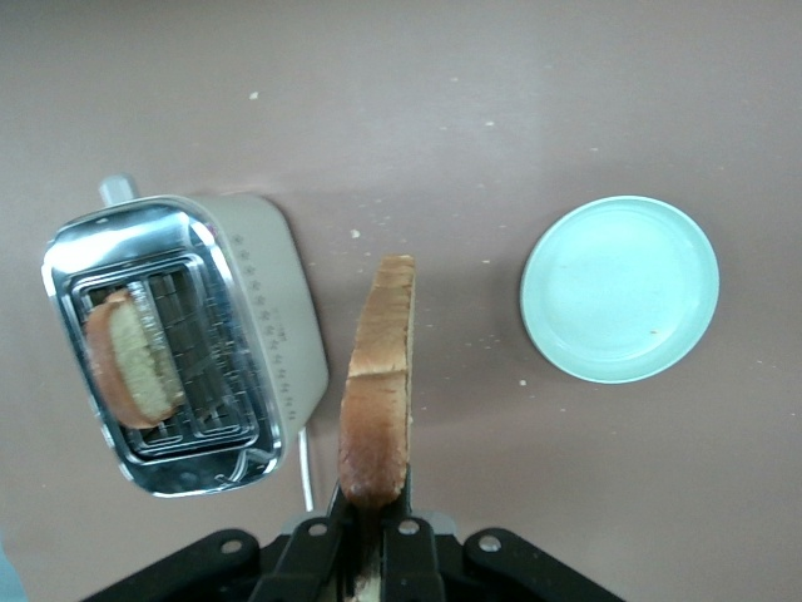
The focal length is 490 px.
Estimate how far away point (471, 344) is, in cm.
55.0
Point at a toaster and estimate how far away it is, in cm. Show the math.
Pixel: (213, 266)
Edges: (144, 199), (253, 482)
Size in the image = sqrt((253 - 144)^2 + (482 - 199)^2) = 303 px
Actual size: about 24.2 cm
Distance from the camera = focal length * actual size / size in the image = 490 * 24.2 / 303 = 39.1 cm
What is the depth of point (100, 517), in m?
0.65
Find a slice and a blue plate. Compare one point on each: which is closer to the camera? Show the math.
Slice: at (138, 381), depth: about 35.8 cm
Blue plate: at (619, 287), depth: about 51.8 cm
Compare the depths: 35.8 < 51.8
Closer to the camera: slice
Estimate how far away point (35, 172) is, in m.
0.54
